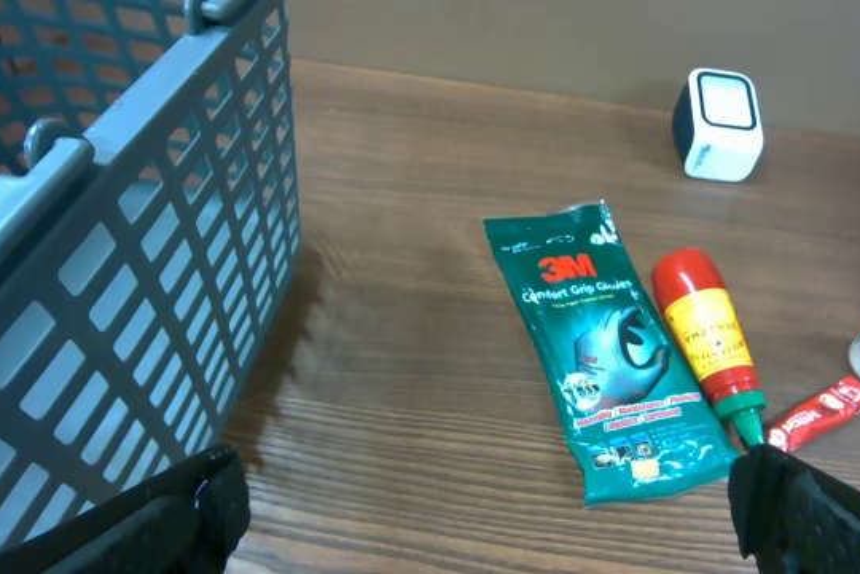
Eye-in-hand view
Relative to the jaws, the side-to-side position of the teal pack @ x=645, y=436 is 0.11 meters right.
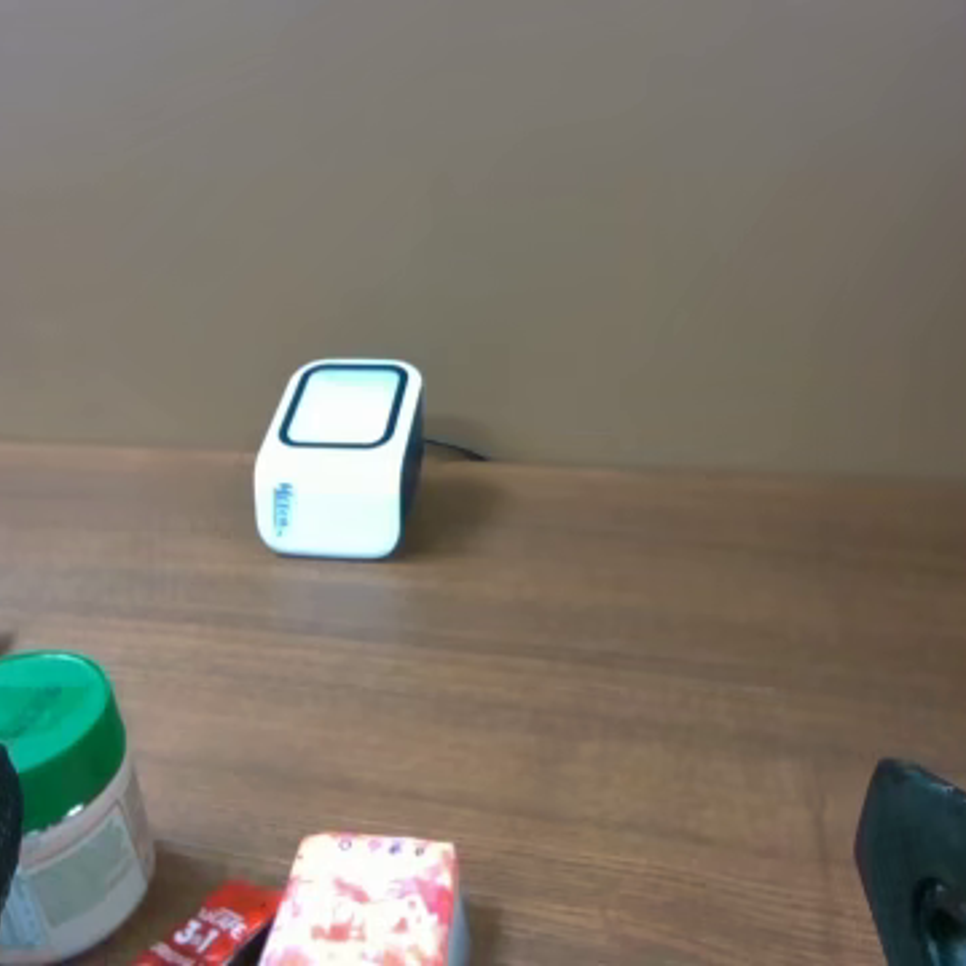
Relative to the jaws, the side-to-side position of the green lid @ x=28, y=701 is 0.13 meters left.
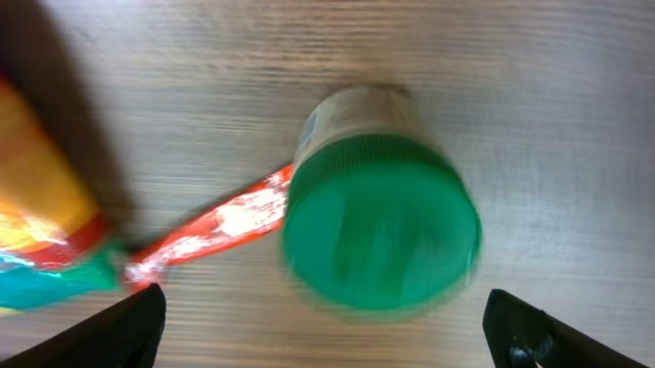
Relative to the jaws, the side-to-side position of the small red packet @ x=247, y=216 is 0.05 meters left.
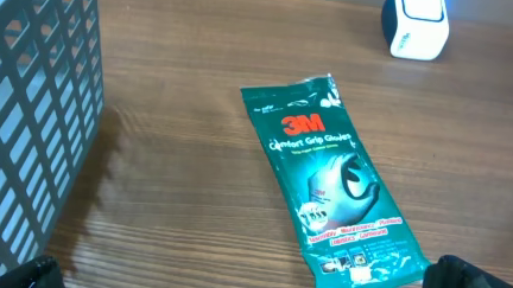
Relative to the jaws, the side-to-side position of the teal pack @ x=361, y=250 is 0.11 meters right.
